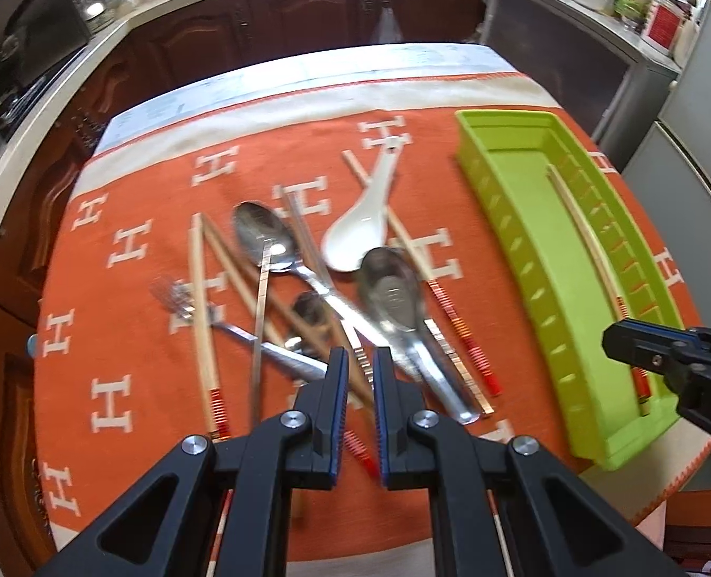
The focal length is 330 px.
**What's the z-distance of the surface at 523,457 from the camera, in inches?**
The camera is 2.5 inches from the surface at 523,457.

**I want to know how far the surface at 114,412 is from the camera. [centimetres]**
Looks like 18.8 centimetres.

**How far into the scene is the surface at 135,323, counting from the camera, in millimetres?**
Somewhere near 220 millimetres.

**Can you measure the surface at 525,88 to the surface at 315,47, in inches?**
Straight line: 28.2 inches.

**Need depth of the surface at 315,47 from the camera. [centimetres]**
77.4 centimetres, roughly.

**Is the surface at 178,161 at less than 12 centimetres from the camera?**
No

